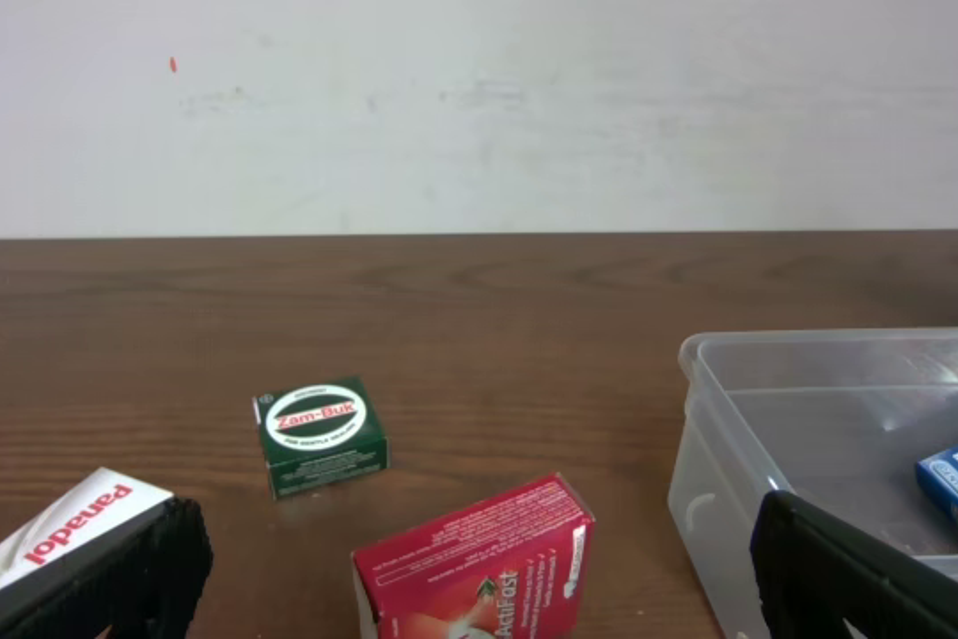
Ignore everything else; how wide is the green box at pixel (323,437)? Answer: 62mm.
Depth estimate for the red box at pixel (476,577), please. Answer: 195mm.
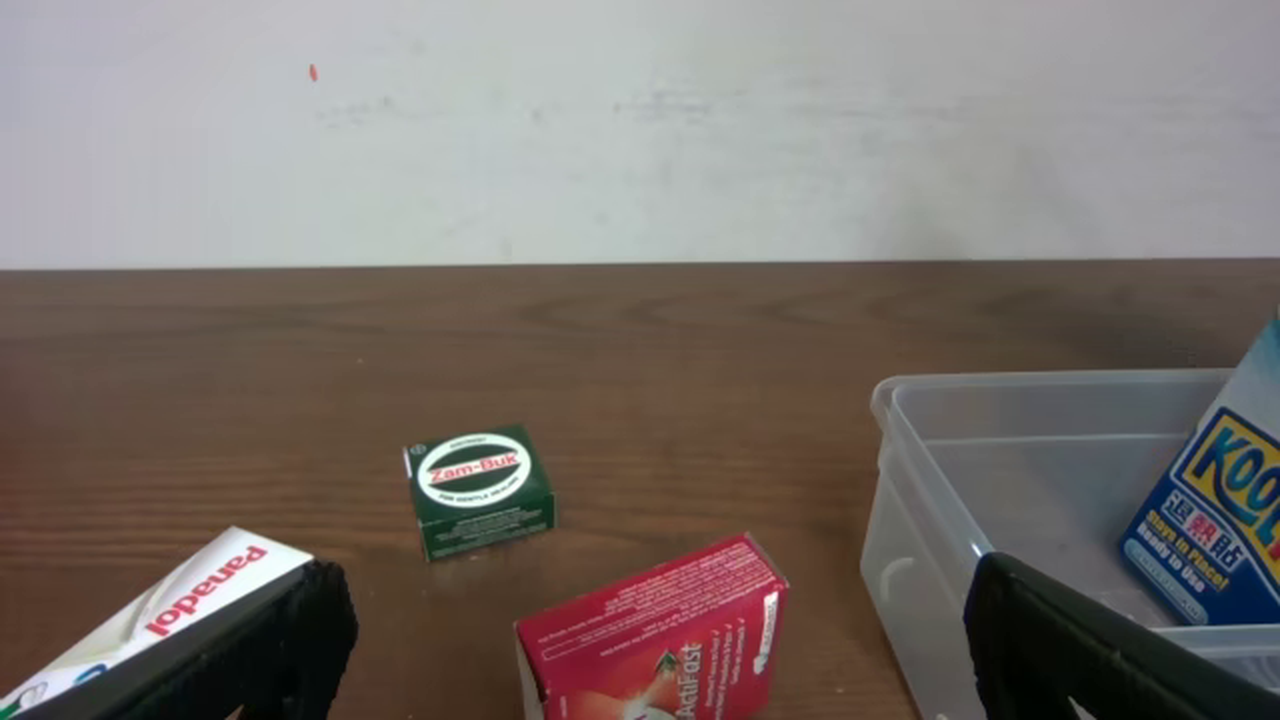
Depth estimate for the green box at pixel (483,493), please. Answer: 313mm.
